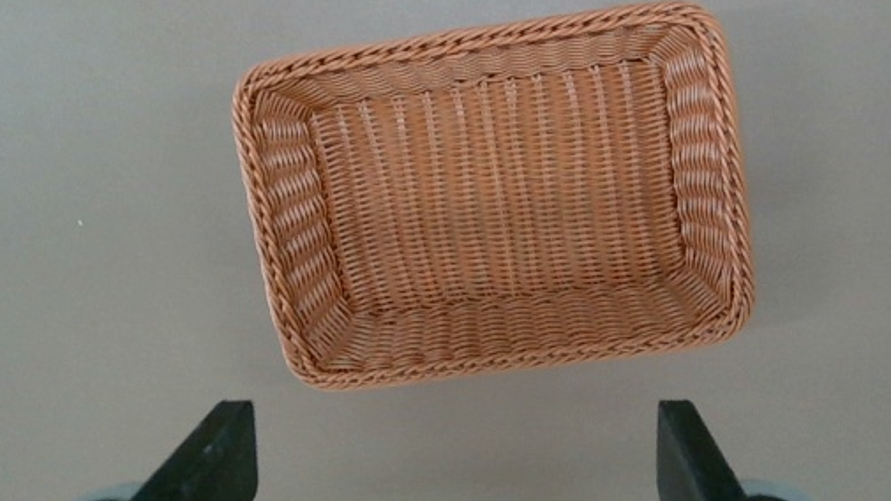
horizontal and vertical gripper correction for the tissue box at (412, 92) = no tissue box visible
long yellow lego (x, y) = not found
brown basket in frame = yes
